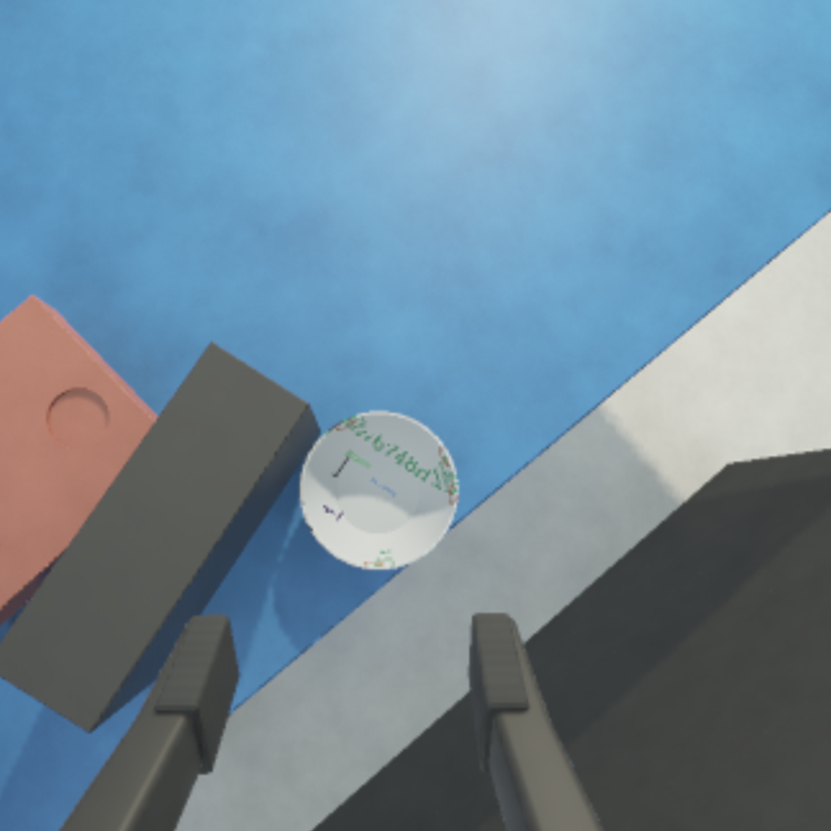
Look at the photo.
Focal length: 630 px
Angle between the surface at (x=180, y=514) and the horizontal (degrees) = 0
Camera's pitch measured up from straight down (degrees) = 11
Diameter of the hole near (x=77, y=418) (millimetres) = 36
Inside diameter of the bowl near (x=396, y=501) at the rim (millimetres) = 90
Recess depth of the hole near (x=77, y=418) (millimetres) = 4
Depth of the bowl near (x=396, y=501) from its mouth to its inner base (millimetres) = 32
